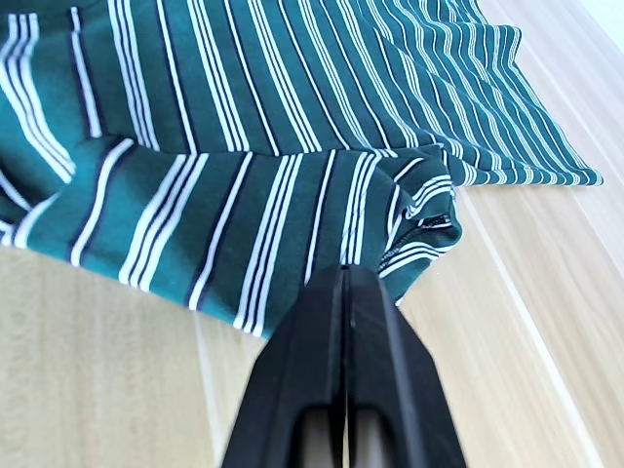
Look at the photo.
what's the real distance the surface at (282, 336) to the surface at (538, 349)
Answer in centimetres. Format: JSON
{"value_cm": 18.6}

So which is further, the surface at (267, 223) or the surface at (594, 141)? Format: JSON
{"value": "surface at (594, 141)"}

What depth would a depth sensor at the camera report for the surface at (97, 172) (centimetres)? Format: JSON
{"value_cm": 9.8}

